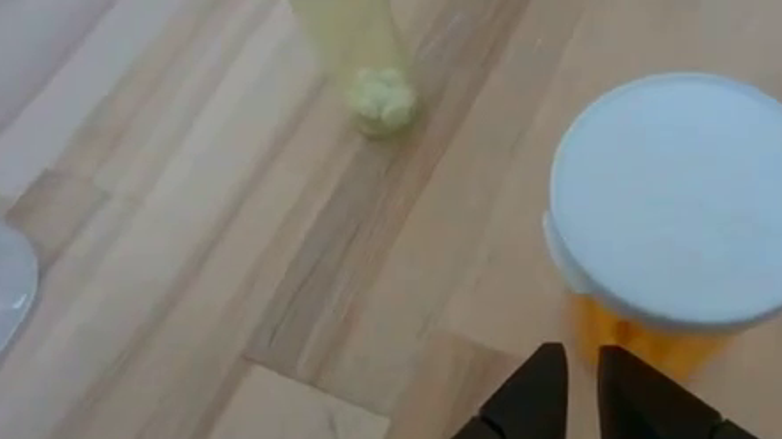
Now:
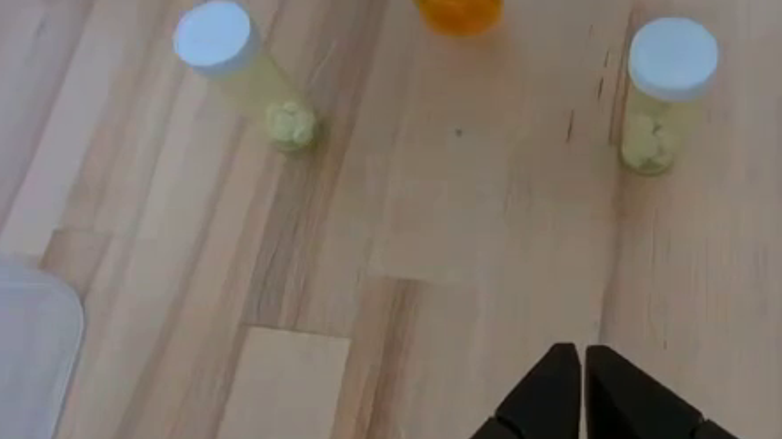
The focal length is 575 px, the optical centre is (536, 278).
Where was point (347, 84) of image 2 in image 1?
[469, 64]
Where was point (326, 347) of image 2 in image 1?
[353, 423]
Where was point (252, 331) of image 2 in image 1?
[254, 372]
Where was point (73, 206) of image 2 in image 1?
[78, 144]
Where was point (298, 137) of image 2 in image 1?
[388, 116]
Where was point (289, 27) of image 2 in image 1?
out of view
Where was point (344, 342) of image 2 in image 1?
[380, 421]
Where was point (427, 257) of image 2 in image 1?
[529, 322]
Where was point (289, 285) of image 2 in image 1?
[323, 316]
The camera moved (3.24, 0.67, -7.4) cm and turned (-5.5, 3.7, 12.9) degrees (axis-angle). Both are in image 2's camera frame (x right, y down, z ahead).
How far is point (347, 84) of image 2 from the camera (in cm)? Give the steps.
Match in image 1: (469, 64)
Lens distortion: small
Without the rotation = (469, 64) rotated by (5.5, -3.7, -12.9) degrees = (373, 22)
Parallax in y = 22 − 84 = -62 px
Pixels from centre = 22 − 278 = -256 px
Depth = (focal length × move down − pixels from centre × move ahead) ÷ parallax = (575 × 0.67 − (-256) × (-7.4)) ÷ (-62) = (385.25 − 1894.4) ÷ (-62) = -1509.15 ÷ (-62) = 24.3 cm
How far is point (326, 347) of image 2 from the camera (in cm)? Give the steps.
Match in image 1: (353, 423)
Lens distortion: small
Without the rotation = (353, 423) rotated by (5.5, -3.7, -12.9) degrees = (347, 409)
Parallax in y = 409 − 347 = 62 px
Pixels from centre = 409 − 278 = 131 px
Depth = (focal length × move down − pixels from centre × move ahead) ÷ parallax = (575 × 0.67 − 131 × (-7.4)) ÷ 62 = (385.25 − (-969.4)) ÷ 62 = 1354.65 ÷ 62 = 21.8 cm
